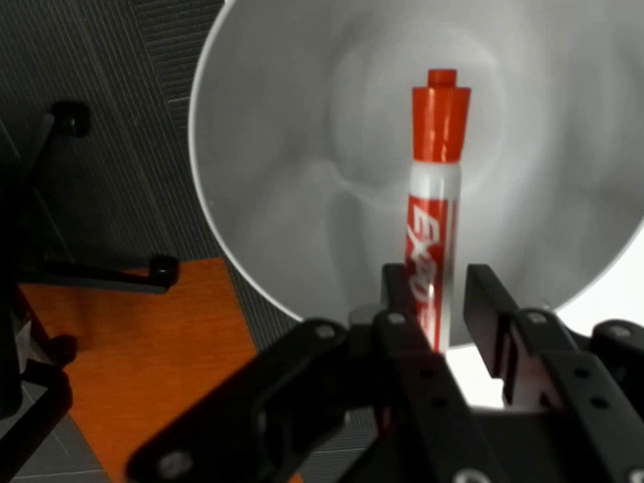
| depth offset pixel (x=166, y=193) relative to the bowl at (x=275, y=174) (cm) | 84.0 |
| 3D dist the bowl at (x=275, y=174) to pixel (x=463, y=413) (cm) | 16.5 |
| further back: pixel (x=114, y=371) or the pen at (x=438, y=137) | pixel (x=114, y=371) |
